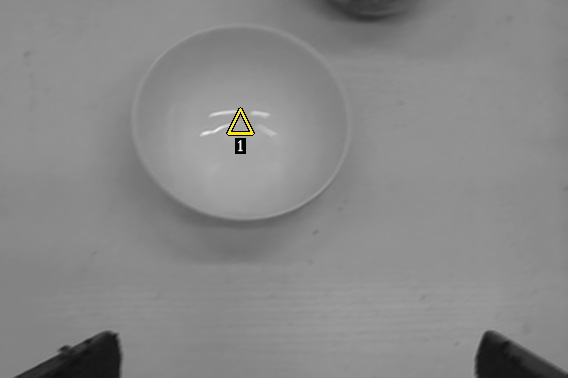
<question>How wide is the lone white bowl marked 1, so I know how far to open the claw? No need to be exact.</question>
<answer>About 13 centimetres.</answer>
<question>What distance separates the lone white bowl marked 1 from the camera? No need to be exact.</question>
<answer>About 38 centimetres.</answer>
